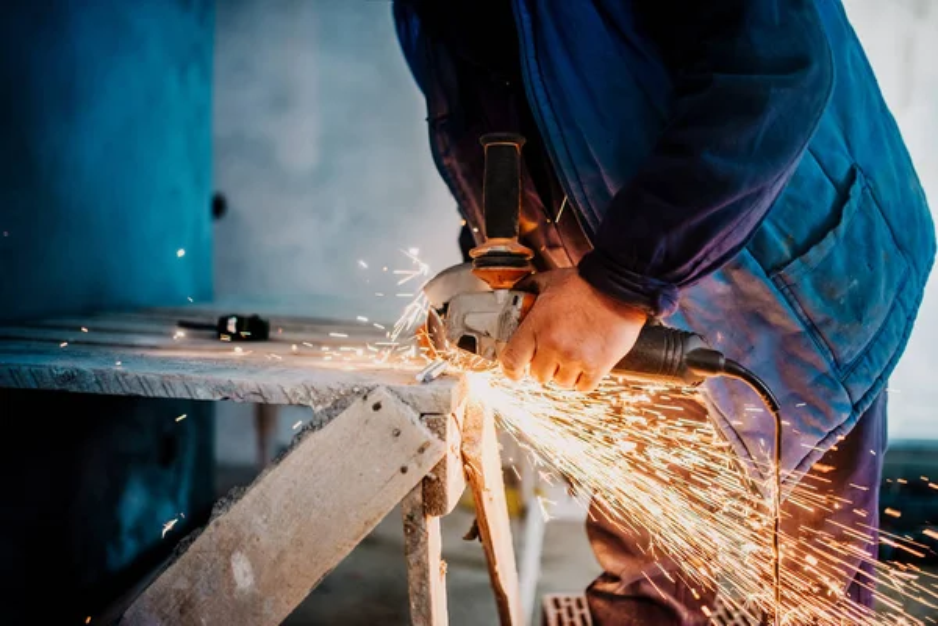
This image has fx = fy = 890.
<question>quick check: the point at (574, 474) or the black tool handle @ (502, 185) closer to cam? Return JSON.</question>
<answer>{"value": "black tool handle @ (502, 185)"}</answer>
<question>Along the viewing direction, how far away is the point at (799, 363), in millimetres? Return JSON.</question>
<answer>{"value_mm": 900}</answer>
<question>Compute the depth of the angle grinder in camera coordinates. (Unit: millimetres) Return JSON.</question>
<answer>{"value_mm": 830}</answer>
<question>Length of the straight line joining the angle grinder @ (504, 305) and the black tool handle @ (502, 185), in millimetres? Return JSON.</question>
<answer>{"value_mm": 117}</answer>
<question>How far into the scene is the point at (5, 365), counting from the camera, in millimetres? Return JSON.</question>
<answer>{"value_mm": 840}</answer>
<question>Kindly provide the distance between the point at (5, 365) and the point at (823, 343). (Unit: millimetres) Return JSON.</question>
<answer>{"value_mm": 797}</answer>
